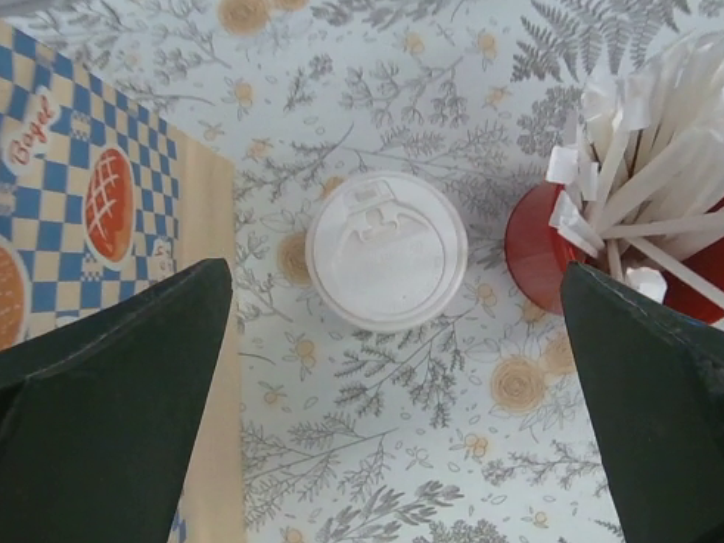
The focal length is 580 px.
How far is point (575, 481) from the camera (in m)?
0.411
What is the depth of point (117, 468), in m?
0.092
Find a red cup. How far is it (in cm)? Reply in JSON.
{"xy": [538, 256], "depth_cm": 33.8}
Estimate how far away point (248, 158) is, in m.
0.444
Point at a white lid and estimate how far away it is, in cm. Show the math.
Position in the image: (388, 244)
Edge pixels: (349, 321), (425, 183)
Size in the image = √((425 − 349)² + (321 − 183)²) = 158 px
Physical size ≈ 8.5 cm
Distance from the camera = focal length × physical size ÷ size in the image = 580 × 8.5 ÷ 158 = 31.2 cm
